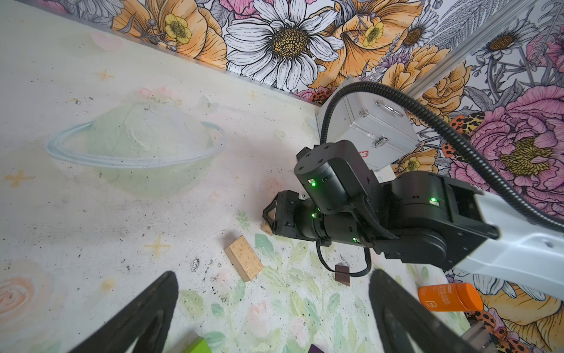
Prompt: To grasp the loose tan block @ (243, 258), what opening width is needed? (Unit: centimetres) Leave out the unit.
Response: 3.8

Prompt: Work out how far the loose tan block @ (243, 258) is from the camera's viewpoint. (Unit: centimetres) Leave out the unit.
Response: 31.1

